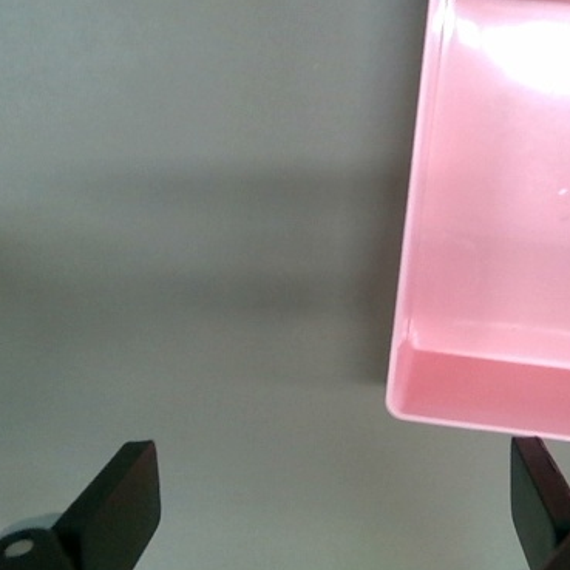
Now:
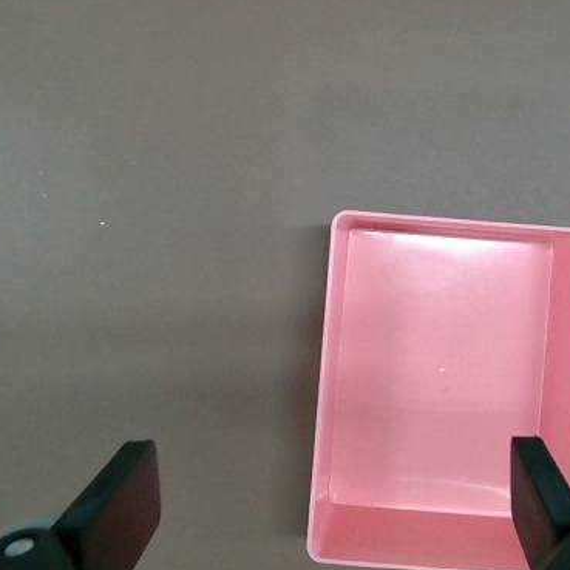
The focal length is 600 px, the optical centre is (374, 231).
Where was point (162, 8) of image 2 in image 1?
out of view
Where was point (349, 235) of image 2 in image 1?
[450, 0]
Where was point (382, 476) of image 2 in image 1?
[477, 321]
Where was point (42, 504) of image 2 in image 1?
[77, 336]
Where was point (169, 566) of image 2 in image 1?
[223, 408]
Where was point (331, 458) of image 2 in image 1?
[414, 297]
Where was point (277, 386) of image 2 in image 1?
[347, 208]
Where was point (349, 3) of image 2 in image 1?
out of view
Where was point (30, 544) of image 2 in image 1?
on the gripper
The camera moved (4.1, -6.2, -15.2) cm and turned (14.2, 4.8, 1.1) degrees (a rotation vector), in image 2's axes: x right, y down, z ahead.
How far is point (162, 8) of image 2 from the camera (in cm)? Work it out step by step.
In image 1: out of view, so can't triangulate
Depth ~ 64.4 cm
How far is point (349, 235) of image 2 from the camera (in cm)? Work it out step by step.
In image 1: (450, 0)
Lens distortion: small
Corrected for the turn = (450, 0) rotated by (-14.2, -4.8, -1.1) degrees = (393, 159)
Parallax in y = 159 - 235 = -76 px
Pixels from centre = 159 - 231 = -72 px
Depth = (focal length * move down - pixels from centre * move ahead) / parallax = (600 * (-6.2) - (-72) * (-15.2)) / (-76) = (-3720 - 1094.4) / (-76) = -4814.4 / (-76) = 63.3 cm
